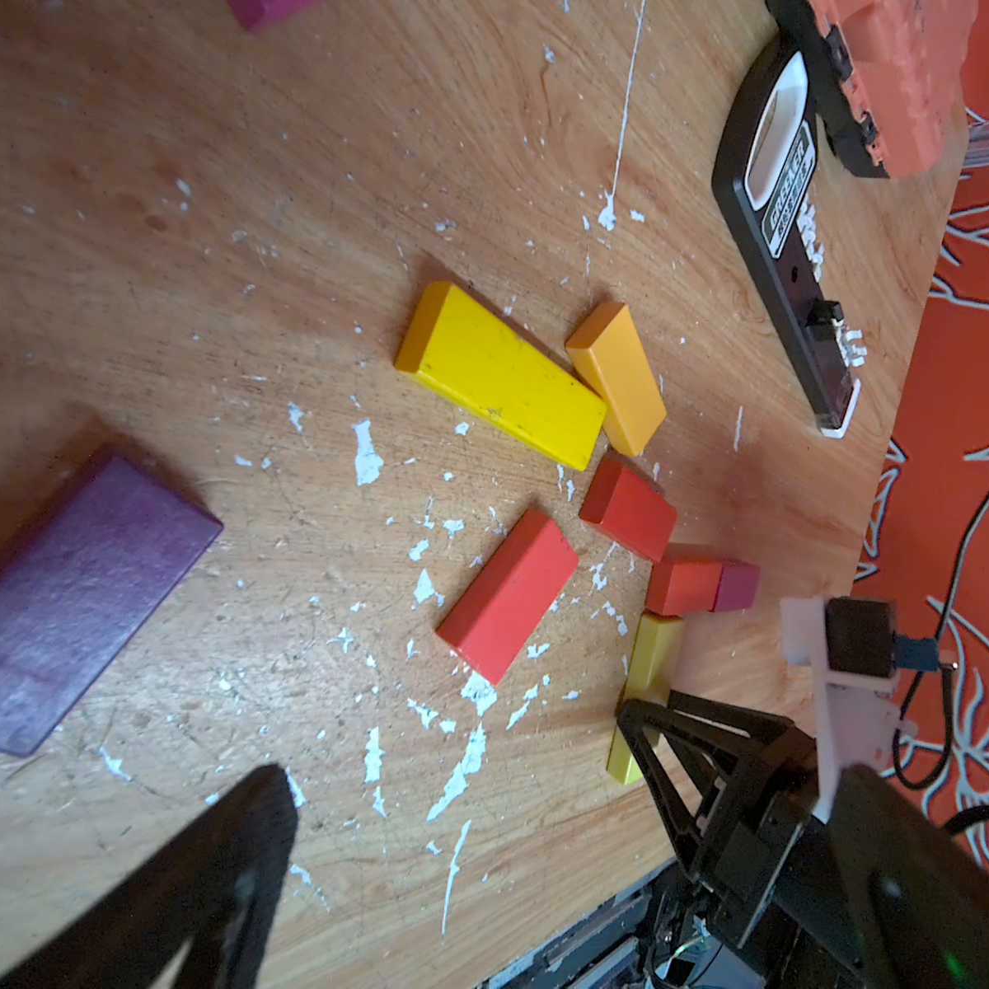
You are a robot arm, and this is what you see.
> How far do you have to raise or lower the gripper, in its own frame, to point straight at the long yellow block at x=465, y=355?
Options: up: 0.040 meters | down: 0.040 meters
up: 0.040 meters
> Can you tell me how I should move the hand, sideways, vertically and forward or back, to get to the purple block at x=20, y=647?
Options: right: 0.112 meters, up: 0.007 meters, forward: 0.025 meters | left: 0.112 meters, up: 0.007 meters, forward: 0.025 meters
left: 0.112 meters, up: 0.007 meters, forward: 0.025 meters
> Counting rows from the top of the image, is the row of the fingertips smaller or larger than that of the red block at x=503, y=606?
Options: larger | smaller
larger
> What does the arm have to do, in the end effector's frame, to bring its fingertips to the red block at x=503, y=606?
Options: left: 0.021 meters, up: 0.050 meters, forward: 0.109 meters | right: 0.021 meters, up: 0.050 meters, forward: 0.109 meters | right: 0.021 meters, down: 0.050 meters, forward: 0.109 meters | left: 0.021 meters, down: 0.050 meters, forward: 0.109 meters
left: 0.021 meters, down: 0.050 meters, forward: 0.109 meters
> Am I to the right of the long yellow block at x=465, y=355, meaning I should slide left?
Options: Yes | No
Yes
